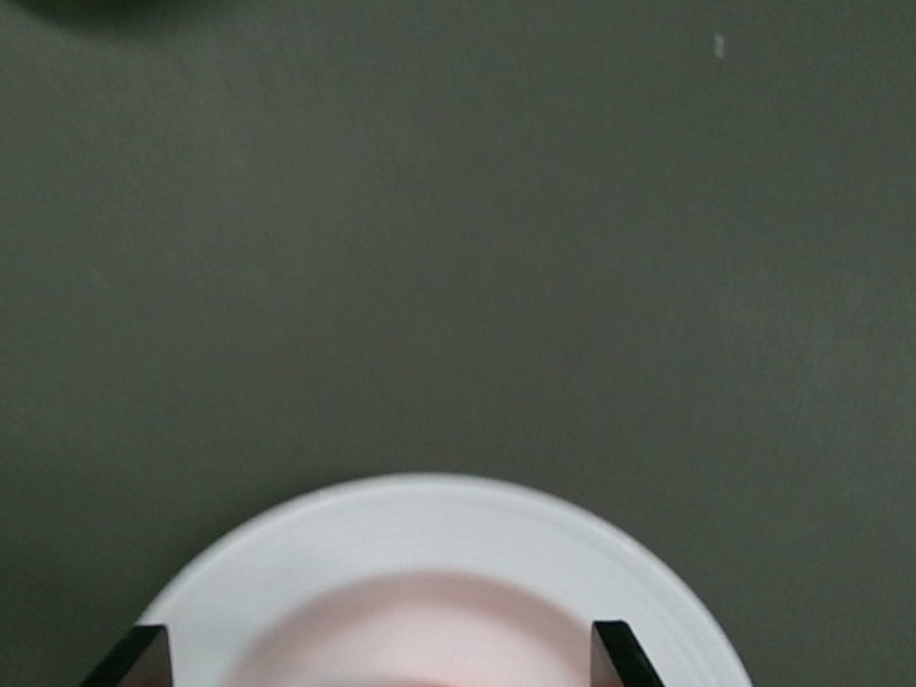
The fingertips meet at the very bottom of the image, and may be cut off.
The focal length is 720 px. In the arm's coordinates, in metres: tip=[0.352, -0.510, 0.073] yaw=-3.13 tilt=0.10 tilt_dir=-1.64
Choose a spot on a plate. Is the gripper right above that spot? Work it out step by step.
Plate: at (369, 593)
Spot straight below the gripper: (397, 590)
Gap right in the picture ~ -0.009 m
Gap up in the picture ~ -0.001 m
Picture right, in the arm's axes = (cos(yaw), sin(yaw)) = (cos(-3.13), sin(-3.13)) = (-1.000, -0.012)
Picture up, in the arm's axes = (-sin(yaw), cos(yaw)) = (0.012, -1.000)
Move = gap right * picture right + gap up * picture up = -0.009 * (-1.000, -0.012) + (-0.001) * (0.012, -1.000) = (0.009, 0.001) m
New position = tip + move = (0.352, -0.510) + (0.009, 0.001) = (0.361, -0.509) m
Length of the move = sqrt(0.009**2 + 0.001**2) = 0.009 m
Lined up (within 0.02 m)? 0.009 < 0.02, so yes
